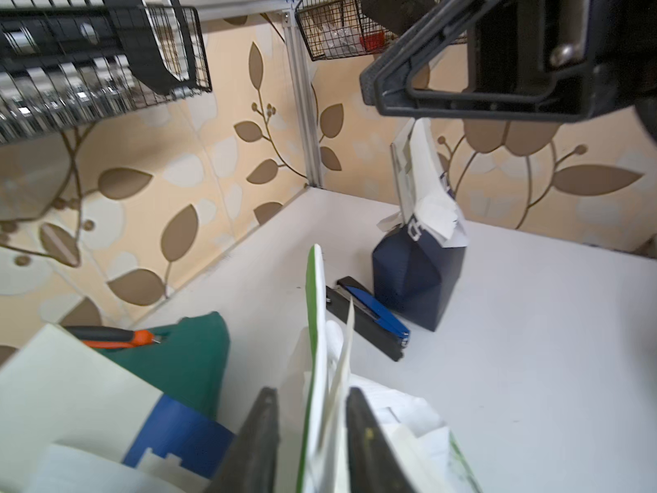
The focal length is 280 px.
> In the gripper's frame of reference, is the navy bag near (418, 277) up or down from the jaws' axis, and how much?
Go 10.1 cm down.
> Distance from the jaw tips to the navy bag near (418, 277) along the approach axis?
The navy bag near (418, 277) is 23.0 cm ahead.
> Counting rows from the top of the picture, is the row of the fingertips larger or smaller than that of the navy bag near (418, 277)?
The row number is larger for the fingertips.
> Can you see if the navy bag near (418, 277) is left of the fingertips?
no
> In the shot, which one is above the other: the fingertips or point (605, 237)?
Point (605, 237) appears above the fingertips in the shot.
